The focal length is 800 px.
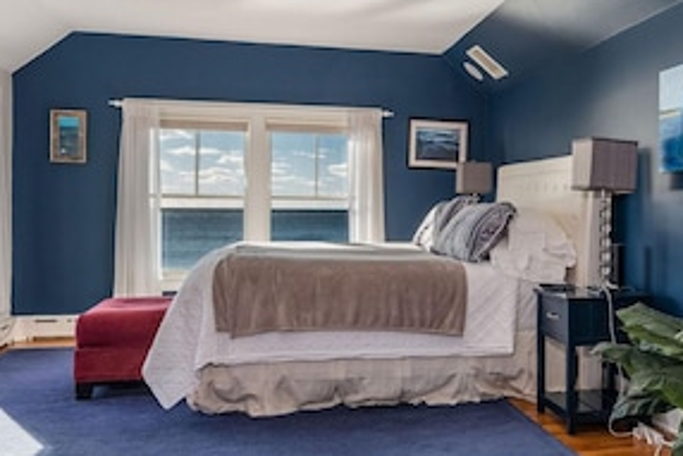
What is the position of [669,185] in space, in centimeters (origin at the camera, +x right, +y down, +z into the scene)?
(163, -21, 380)

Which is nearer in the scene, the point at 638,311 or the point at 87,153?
the point at 638,311

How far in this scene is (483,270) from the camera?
4450 millimetres

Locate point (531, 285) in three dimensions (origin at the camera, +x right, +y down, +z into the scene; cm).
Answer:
(107, 32, 443)

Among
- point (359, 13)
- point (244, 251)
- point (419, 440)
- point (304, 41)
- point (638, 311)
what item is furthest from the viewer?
point (304, 41)

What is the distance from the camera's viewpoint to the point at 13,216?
6842mm

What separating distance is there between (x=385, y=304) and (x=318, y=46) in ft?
10.8

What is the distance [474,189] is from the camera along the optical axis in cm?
648

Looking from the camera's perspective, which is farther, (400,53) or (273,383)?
(400,53)

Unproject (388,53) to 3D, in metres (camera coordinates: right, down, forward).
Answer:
(0.42, -1.52, 7.04)

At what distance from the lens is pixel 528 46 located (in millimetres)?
5515

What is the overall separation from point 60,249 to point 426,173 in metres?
2.97

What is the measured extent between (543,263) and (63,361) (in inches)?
132

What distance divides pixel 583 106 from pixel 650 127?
38.8 inches

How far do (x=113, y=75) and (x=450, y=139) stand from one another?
2779mm

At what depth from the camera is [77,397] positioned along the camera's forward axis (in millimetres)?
4786

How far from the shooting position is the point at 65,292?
6.87 metres

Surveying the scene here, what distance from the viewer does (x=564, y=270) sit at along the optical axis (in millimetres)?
4434

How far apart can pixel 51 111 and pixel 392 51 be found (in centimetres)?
274

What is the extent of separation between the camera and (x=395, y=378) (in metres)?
4.40

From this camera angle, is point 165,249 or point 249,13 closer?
point 249,13

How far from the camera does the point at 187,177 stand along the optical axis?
6951 mm

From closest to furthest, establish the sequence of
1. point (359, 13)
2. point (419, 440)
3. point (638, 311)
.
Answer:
point (638, 311) → point (419, 440) → point (359, 13)
